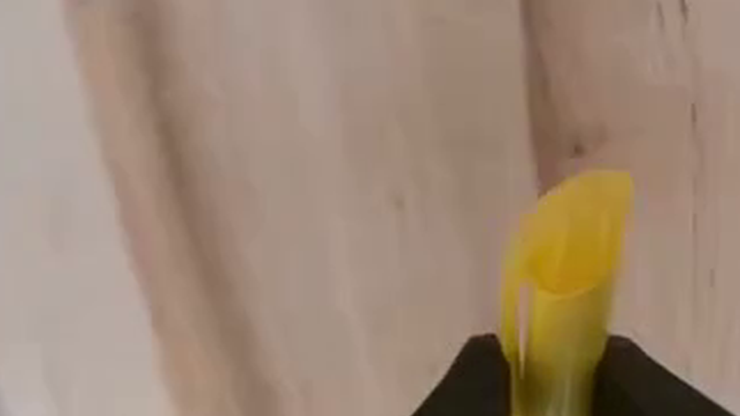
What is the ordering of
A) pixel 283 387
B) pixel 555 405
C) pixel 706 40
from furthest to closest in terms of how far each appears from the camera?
pixel 283 387 > pixel 706 40 > pixel 555 405

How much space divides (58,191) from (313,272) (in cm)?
6.0

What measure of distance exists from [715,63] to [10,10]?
14.7cm

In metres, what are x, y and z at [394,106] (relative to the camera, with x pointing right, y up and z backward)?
(0.006, 0.021, -0.161)

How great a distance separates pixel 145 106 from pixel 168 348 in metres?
0.058

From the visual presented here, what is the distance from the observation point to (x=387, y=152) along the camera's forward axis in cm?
16.4

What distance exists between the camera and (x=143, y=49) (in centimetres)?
16.7

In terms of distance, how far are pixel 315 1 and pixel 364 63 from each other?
0.051 feet

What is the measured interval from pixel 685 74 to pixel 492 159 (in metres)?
0.044

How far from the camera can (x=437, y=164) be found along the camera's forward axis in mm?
162

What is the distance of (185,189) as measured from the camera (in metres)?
0.175

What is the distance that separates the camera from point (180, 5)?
163mm

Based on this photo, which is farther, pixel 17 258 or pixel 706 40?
pixel 17 258

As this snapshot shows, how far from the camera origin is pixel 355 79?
160 mm

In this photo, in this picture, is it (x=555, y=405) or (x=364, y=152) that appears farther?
(x=364, y=152)

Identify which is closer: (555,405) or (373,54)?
(555,405)

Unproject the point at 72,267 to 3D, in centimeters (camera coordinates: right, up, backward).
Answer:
(-6.8, -1.4, -18.6)

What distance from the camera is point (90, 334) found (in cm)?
19.0

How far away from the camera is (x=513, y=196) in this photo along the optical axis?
161 millimetres

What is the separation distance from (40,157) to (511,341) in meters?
0.124

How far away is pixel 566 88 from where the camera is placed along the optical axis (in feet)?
0.501

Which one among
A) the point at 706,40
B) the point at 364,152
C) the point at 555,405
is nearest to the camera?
the point at 555,405

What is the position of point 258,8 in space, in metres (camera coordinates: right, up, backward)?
(-0.022, 0.041, -0.160)
